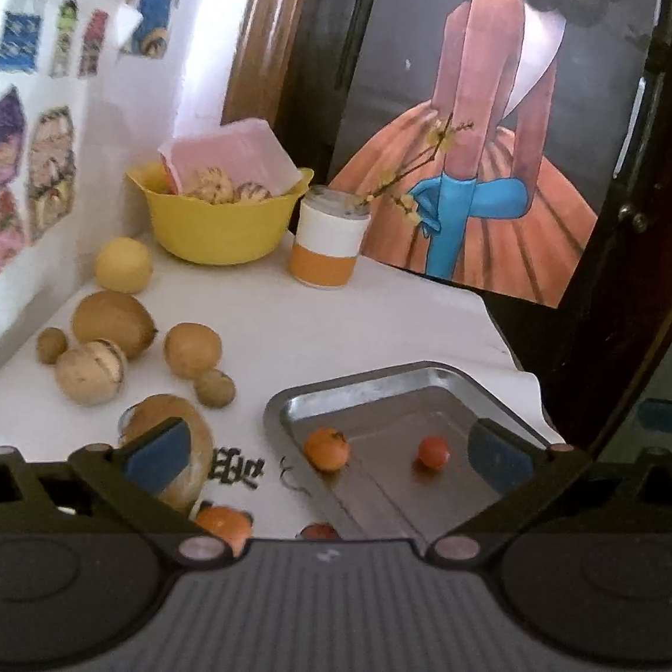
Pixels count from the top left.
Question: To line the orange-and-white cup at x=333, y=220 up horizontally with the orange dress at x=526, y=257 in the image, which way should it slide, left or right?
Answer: right

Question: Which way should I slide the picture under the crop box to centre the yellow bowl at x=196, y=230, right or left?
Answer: right

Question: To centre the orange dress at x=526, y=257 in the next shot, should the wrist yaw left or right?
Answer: right

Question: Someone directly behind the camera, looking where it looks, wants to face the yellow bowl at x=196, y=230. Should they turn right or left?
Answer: left

